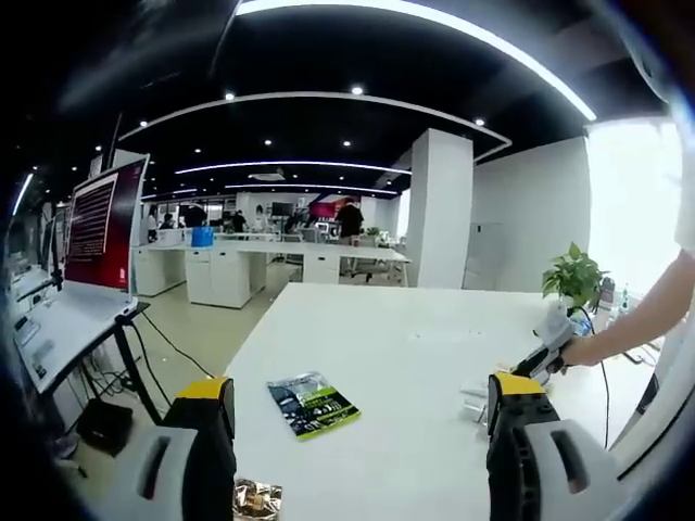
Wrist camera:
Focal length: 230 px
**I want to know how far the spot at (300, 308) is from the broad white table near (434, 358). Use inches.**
Approx. 19.7 inches.

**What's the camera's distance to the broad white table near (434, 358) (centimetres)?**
Approx. 53.0 centimetres.

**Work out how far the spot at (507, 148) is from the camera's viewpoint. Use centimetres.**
Approx. 251.6 centimetres.

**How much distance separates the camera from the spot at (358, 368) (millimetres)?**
Approx. 483 millimetres.

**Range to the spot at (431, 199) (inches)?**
Approx. 104.7 inches.

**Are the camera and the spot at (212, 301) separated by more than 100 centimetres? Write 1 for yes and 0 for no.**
1

